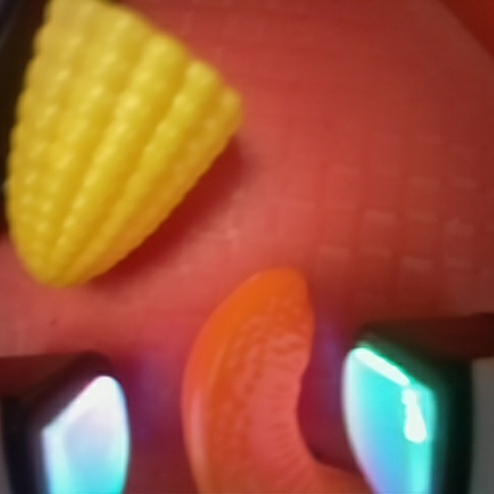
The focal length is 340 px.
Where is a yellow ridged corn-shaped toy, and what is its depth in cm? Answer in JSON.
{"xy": [126, 118], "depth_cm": 4.3}
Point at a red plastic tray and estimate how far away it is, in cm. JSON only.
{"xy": [391, 169], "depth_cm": 6.8}
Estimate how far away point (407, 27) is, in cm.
7.0
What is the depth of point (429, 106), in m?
0.069
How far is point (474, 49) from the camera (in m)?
0.069
